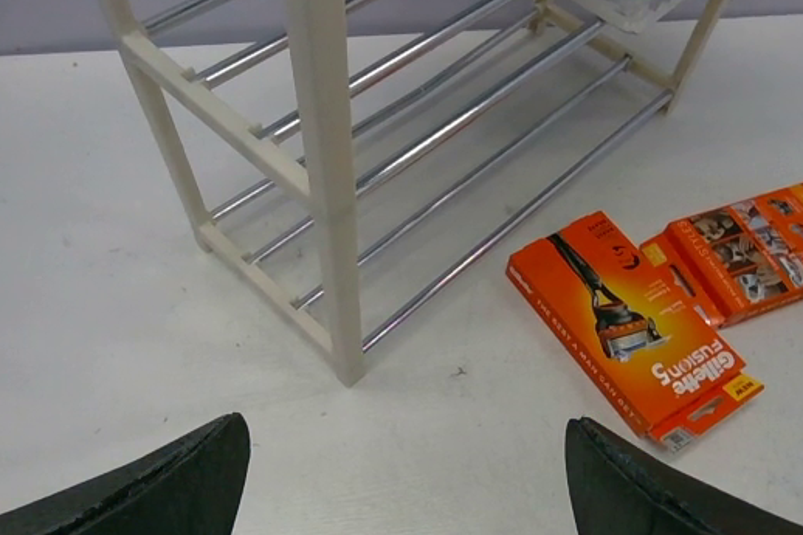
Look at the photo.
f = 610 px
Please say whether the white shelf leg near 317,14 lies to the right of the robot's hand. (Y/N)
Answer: N.
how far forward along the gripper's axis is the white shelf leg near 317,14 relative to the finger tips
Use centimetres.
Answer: Around 13.1cm.
